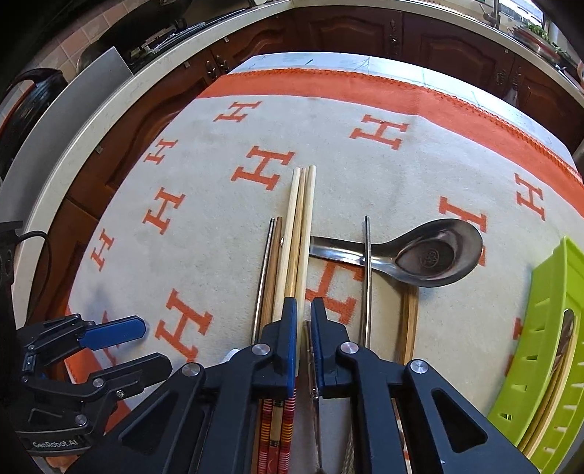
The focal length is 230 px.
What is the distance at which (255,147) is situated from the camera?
20.6 cm

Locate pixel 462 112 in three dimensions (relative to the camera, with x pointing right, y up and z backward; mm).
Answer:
(204, 157, -183)

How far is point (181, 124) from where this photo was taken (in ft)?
0.89

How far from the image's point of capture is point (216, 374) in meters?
0.07

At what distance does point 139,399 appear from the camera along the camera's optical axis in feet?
0.40

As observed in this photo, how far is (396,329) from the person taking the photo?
11.6cm

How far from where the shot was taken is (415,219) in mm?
143

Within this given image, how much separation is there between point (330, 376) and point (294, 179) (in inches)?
5.63

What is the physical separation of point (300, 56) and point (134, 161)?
358mm

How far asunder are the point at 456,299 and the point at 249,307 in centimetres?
13.8

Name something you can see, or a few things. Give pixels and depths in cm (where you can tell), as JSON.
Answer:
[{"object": "large steel ladle spoon", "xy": [431, 255], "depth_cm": 11.2}, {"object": "H-patterned cloth", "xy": [203, 204], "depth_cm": 18.9}, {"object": "lime green plastic tray", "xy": [549, 329]}, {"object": "pale chopsticks", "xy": [296, 233], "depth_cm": 15.3}]

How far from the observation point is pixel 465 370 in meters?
0.09

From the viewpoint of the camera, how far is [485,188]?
5.51 inches

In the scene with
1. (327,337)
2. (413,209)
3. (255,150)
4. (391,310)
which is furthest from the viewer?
(255,150)

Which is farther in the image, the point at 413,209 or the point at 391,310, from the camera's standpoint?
the point at 413,209

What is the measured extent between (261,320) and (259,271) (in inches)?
1.32

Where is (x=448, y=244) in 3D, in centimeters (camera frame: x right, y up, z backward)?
(8.7, -0.3, -10.3)

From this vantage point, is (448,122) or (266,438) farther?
(448,122)
